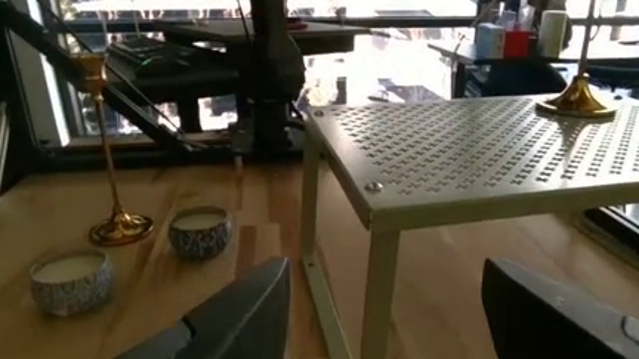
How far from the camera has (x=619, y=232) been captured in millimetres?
504

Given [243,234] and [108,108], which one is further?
[108,108]

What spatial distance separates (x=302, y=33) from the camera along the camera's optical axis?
50.51 inches

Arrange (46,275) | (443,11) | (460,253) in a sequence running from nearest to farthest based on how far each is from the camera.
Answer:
(46,275)
(460,253)
(443,11)

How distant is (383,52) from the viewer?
3.178m

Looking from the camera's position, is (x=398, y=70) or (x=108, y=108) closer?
(x=108, y=108)

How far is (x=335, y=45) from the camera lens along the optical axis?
1.331 meters

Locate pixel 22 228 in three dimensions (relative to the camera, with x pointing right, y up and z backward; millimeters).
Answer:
(-336, -56, -561)

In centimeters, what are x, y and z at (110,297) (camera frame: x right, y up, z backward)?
(-18.2, -10.4, -42.7)

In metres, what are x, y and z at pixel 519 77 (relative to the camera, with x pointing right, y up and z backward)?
(1.023, 0.520, -2.388)

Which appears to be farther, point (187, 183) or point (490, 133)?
point (187, 183)

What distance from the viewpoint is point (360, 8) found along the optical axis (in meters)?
3.175

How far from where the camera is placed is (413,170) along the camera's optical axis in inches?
10.82

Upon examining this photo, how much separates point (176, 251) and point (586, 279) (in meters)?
0.396

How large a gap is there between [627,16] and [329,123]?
3761 millimetres

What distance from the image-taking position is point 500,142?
0.323 meters

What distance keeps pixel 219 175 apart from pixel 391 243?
1.669 ft

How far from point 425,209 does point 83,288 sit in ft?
0.996

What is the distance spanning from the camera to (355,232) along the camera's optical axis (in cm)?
53.2

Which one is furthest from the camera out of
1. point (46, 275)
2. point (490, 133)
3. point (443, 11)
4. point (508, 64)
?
point (443, 11)

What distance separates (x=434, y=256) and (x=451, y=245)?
1.21 inches

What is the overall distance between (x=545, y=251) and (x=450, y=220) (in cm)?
30.4

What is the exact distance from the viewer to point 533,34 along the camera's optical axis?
2291 mm
